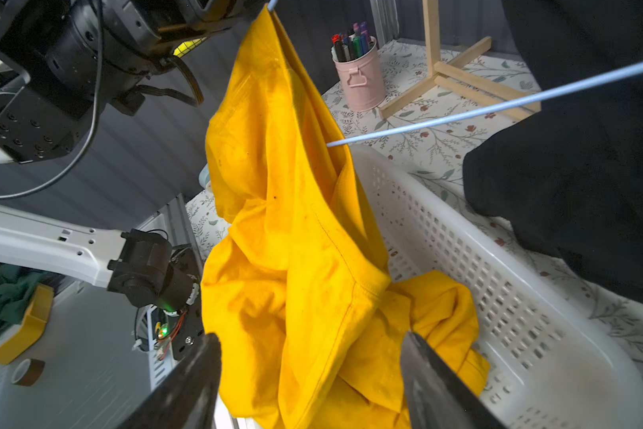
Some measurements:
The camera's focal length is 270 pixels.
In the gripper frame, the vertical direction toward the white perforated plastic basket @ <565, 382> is down.
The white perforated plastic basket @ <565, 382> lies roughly 23.9 cm from the fingertips.
